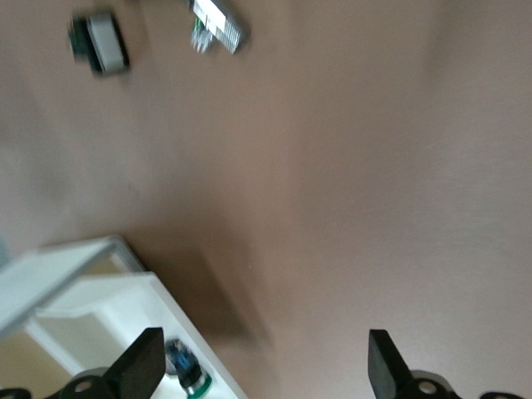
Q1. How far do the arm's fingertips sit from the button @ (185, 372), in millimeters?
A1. About 315 millimeters.

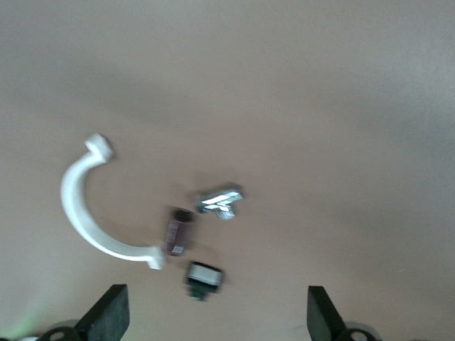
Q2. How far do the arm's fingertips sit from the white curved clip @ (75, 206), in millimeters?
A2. About 330 millimeters.

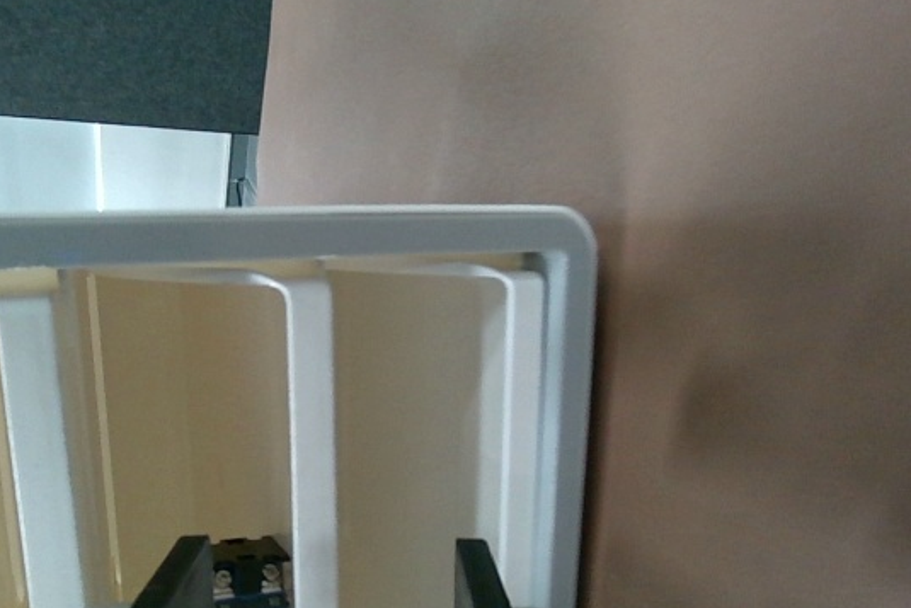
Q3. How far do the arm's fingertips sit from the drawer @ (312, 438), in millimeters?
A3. About 39 millimeters.

